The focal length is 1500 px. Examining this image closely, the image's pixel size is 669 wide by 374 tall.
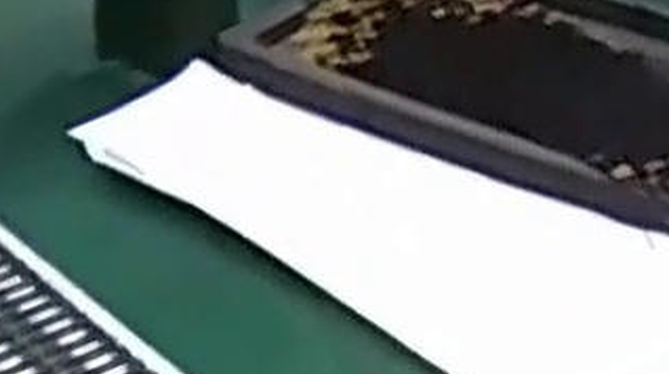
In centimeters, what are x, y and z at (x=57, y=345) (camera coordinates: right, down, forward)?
(-7.9, 4.5, 42.6)

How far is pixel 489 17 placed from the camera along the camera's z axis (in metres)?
0.62

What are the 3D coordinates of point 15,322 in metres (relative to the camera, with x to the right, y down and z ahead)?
(-0.092, 0.039, 0.433)

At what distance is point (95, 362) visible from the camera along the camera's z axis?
0.42 metres

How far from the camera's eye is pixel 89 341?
1.400ft

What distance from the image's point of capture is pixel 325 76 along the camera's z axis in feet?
1.79

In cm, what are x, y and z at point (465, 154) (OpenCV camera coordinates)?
(4.5, -1.1, 51.4)

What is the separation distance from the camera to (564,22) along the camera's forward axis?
2.024ft

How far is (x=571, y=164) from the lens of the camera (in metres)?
0.50

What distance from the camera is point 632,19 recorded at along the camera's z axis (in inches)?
24.51

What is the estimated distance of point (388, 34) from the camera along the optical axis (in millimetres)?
589

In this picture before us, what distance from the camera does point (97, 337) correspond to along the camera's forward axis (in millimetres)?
428
